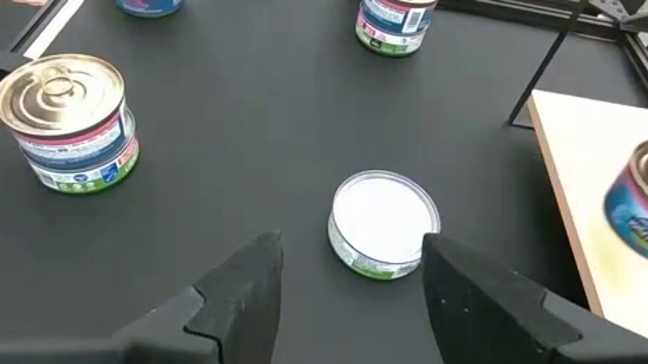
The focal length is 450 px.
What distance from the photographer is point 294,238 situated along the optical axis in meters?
0.364

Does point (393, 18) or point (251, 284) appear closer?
point (251, 284)

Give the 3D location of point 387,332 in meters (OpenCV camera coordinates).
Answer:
(0.046, 0.110, 0.330)

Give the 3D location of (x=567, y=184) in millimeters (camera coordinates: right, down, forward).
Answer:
(209, 2, 388)

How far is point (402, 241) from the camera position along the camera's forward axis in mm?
343

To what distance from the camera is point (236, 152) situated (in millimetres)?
407

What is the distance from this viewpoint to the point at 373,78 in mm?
504

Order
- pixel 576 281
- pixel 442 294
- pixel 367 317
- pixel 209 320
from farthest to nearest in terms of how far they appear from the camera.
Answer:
pixel 576 281 > pixel 367 317 > pixel 442 294 > pixel 209 320

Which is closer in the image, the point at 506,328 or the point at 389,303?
the point at 506,328

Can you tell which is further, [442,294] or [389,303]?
[389,303]

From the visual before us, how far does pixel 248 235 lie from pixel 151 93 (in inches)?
7.32

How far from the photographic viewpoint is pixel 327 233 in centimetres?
37.2

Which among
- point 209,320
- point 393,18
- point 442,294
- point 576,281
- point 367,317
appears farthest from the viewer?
point 393,18

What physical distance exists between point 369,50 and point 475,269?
0.483 meters

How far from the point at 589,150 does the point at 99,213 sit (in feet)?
1.425

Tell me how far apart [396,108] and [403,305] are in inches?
8.63

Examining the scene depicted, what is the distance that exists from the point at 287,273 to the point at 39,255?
0.592 feet

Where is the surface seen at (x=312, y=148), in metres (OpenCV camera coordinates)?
(-0.011, -0.032, 0.424)

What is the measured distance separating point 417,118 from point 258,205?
0.664 ft

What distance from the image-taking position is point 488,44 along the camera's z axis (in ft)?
1.908

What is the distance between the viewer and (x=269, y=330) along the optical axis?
8.8 centimetres

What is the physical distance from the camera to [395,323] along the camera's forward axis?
1.100 feet

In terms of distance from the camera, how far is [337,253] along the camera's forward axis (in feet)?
1.175
